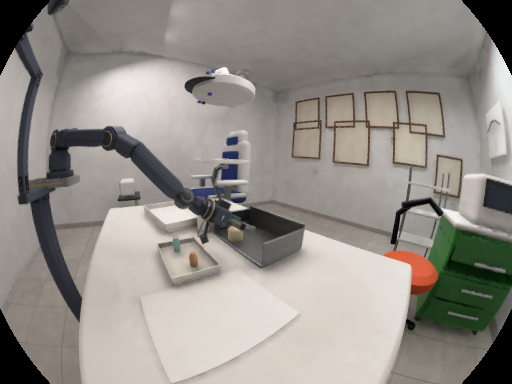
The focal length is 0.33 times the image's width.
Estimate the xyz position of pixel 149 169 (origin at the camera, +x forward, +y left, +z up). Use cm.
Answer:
(38.1, 27.9, 5.9)

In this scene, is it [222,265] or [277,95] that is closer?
[222,265]

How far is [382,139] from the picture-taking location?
2300 millimetres

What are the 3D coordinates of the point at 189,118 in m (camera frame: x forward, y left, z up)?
(2.730, 1.213, 1.341)

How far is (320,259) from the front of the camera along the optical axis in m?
0.51

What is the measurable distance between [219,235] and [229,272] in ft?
0.76

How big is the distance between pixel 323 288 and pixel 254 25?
108.62 inches

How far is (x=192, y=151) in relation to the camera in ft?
9.53

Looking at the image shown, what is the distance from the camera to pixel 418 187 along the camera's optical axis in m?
1.87

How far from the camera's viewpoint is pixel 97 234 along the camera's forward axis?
1.67 meters

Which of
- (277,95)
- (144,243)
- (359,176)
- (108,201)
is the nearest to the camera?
(144,243)

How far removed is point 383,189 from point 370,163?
522 millimetres

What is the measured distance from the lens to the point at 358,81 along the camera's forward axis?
2410 millimetres

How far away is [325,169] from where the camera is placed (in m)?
3.27

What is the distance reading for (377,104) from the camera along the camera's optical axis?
7.270ft

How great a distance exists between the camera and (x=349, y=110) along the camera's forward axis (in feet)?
8.75

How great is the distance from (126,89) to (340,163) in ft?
13.52

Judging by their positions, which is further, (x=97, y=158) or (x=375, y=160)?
(x=375, y=160)

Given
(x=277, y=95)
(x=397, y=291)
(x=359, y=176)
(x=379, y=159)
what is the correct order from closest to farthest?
(x=397, y=291)
(x=379, y=159)
(x=359, y=176)
(x=277, y=95)

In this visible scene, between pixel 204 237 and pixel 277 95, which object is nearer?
pixel 204 237

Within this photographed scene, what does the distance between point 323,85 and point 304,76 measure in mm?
491

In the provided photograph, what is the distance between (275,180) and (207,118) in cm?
230.8

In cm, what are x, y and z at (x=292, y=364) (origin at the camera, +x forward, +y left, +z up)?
(16.4, -5.8, -27.4)
